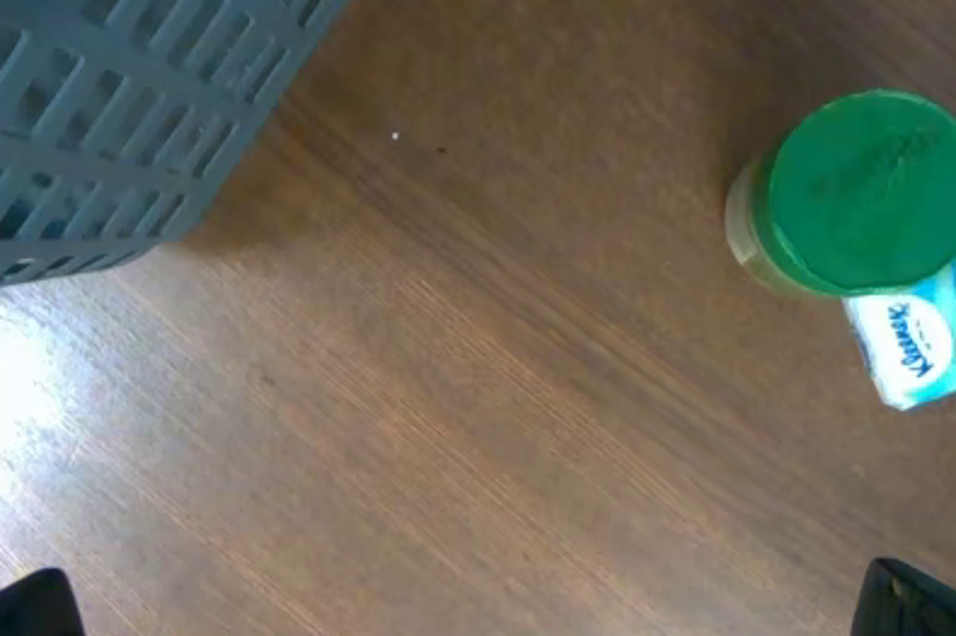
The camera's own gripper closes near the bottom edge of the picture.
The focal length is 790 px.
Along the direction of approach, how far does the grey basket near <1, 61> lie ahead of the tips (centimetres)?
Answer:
about 12.6 centimetres
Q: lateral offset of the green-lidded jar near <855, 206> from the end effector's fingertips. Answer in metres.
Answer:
0.123 metres to the right
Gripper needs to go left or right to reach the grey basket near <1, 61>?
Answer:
left
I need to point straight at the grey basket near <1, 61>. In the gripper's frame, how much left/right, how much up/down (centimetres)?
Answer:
11.4 centimetres to the left and 4.8 centimetres up
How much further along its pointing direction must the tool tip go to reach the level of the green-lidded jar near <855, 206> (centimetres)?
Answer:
about 17.4 centimetres
